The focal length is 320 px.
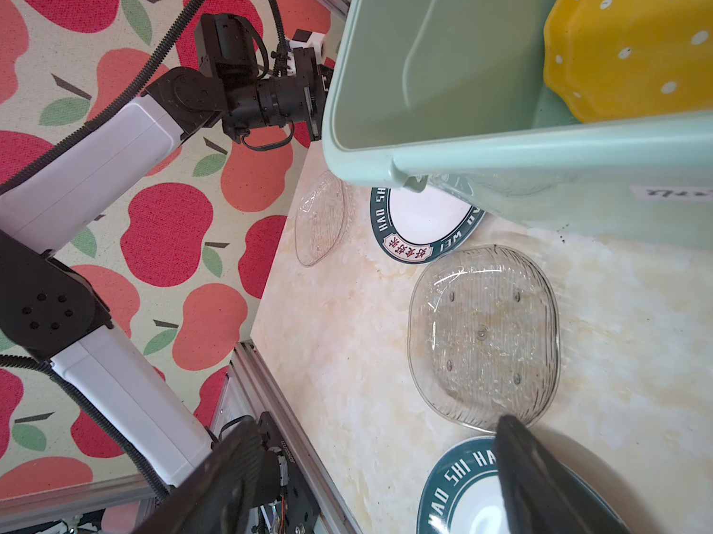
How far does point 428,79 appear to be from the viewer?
0.208 meters

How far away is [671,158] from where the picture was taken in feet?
0.204

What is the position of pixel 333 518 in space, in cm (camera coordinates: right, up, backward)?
(-2.6, -28.6, -40.4)

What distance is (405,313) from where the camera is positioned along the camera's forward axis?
367mm

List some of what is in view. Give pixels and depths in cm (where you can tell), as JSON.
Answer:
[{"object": "yellow dotted plate", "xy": [681, 45], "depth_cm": 19.5}, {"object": "clear glass plate", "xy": [484, 335]}, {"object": "mint-green plastic bin", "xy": [557, 143], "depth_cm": 7.9}]

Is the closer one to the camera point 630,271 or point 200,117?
point 630,271

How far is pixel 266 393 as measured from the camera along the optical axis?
595 mm

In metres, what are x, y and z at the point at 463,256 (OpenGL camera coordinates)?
(0.105, 0.010, -0.304)

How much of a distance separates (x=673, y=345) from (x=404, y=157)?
20.7cm

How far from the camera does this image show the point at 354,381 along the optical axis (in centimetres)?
41.3

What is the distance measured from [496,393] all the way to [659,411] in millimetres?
106

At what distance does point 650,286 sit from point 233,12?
0.715 meters

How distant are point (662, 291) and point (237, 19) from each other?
508 mm

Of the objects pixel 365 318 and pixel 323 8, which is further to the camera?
pixel 323 8

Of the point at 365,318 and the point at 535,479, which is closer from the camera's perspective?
the point at 535,479

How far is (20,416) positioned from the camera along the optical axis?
57.9 cm

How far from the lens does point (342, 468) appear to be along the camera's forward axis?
0.404 m

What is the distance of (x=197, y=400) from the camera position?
74.3 cm
